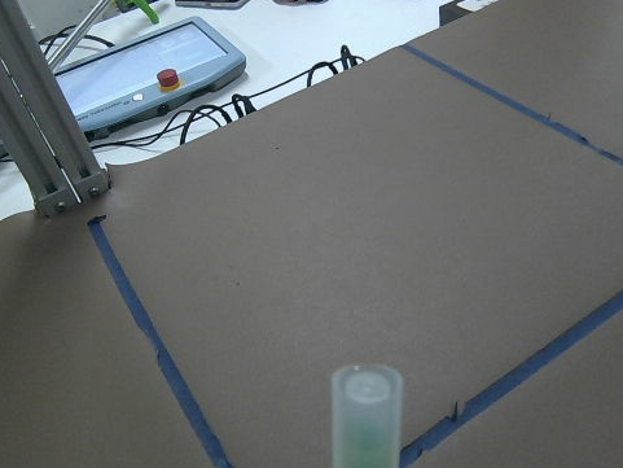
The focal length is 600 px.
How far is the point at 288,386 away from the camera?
395mm

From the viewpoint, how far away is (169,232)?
1.723 feet

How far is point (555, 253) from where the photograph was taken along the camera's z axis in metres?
0.44

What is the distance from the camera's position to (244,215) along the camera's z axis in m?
0.53

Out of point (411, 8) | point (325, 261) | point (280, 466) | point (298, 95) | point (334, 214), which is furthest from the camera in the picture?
point (411, 8)

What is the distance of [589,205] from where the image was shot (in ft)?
1.53

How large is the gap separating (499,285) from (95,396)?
290mm

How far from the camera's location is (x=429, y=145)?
0.56 meters

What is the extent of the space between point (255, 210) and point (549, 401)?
0.28m

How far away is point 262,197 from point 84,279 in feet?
0.54

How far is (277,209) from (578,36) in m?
0.40

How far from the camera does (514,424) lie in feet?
1.15

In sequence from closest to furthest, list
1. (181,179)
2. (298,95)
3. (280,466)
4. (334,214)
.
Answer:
1. (280,466)
2. (334,214)
3. (181,179)
4. (298,95)

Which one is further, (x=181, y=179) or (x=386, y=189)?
(x=181, y=179)

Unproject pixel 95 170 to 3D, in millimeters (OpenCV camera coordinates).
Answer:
(-199, -59, 558)

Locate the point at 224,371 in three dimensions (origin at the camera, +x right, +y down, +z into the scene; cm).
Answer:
(-5.9, 9.3, 41.2)

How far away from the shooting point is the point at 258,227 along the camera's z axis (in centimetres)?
51.2

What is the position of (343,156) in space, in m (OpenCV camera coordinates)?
(0.030, -0.073, 0.564)

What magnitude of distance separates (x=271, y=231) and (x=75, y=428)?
0.676 ft

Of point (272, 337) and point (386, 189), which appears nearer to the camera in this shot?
point (272, 337)

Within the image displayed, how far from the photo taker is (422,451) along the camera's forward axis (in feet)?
1.15

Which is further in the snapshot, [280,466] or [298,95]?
[298,95]

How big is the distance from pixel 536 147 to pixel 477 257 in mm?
147
